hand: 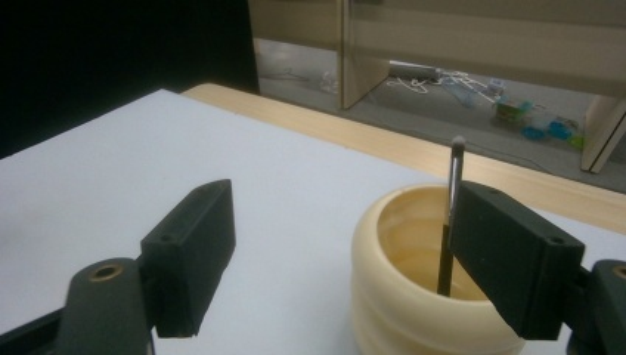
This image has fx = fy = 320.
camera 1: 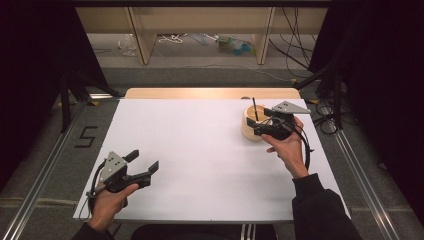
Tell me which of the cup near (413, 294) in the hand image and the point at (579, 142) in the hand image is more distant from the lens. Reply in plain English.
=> The point at (579, 142) in the hand image is deeper.
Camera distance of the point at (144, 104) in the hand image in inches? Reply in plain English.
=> Estimated at 22.0 inches.
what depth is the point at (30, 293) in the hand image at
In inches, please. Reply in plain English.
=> Roughly 10.9 inches.
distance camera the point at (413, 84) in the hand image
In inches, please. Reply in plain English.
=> Depth: 83.8 inches.
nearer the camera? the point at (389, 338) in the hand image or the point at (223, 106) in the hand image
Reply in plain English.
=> Should be the point at (389, 338) in the hand image.
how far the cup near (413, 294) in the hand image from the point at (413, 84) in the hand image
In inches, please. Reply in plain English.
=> My estimate is 85.8 inches.
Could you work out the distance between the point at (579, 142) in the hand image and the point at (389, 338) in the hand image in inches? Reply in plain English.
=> The distance is about 70.9 inches.
